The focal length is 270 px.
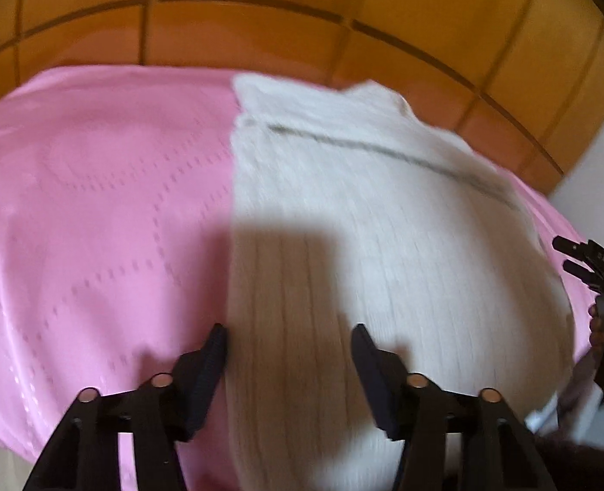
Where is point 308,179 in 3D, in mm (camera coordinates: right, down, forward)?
(5, -52, 205)

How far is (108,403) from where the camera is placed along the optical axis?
57 mm

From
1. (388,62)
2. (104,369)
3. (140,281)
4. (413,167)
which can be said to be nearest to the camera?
(104,369)

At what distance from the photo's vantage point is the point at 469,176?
304mm

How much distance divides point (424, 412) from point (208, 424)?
0.088 m

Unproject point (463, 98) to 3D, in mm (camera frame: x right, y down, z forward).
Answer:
(398, -364, 485)

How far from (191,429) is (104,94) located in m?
0.389

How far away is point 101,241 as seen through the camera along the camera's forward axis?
12.5 cm

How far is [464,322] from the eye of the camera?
0.167 m

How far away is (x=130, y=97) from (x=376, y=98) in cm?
36.1

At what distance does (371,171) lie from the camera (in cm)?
24.0

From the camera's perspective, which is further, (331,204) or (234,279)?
(331,204)

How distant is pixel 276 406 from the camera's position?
0.345ft

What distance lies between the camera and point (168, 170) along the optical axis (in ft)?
0.574

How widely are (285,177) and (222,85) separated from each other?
0.228 meters

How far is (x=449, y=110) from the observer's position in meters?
0.514

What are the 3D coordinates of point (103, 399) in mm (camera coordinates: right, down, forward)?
(-65, 50, 58)

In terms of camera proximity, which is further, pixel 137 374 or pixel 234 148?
pixel 234 148

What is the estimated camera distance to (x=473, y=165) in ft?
1.043

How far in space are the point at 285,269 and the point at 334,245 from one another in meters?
0.040

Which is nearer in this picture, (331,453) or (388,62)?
(331,453)

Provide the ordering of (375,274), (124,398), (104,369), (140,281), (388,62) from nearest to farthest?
(124,398), (104,369), (140,281), (375,274), (388,62)

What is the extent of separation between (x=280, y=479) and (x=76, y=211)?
198 millimetres
